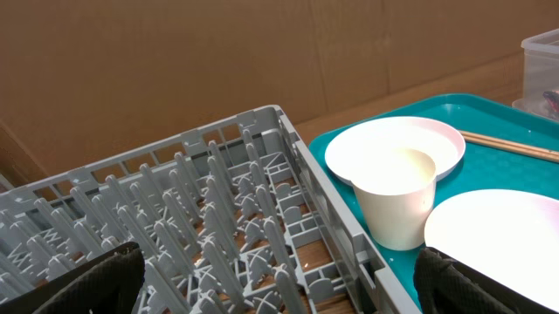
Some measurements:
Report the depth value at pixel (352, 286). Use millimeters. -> 221 millimeters
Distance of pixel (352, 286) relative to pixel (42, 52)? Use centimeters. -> 61.9 centimeters
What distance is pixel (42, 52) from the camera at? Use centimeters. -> 49.5 centimeters
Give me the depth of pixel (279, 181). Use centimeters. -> 42.3 centimeters
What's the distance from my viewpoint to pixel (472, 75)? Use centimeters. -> 60.5 centimeters
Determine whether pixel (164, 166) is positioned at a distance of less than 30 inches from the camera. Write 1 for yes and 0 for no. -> 1
